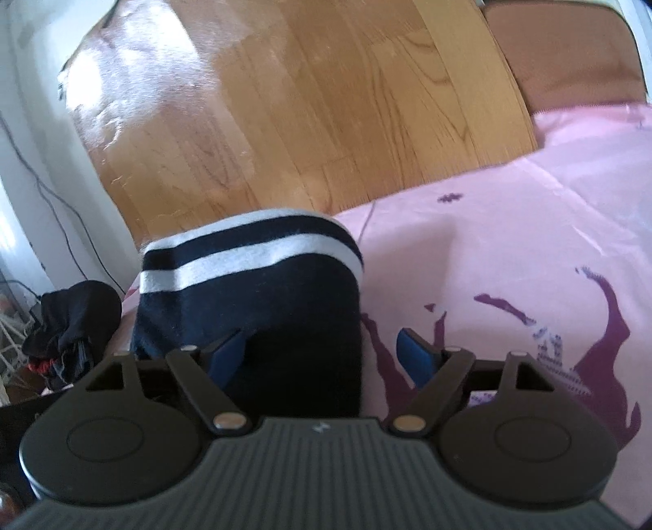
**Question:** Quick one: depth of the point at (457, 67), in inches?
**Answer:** 12.4 inches

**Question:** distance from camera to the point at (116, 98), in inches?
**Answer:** 16.2 inches

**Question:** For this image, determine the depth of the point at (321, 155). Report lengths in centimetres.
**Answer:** 42.9 centimetres

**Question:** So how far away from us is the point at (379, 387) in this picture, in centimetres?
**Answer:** 14.7 centimetres

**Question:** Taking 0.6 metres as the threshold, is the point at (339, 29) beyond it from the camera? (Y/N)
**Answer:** N

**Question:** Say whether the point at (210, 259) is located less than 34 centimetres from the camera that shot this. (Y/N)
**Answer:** Y

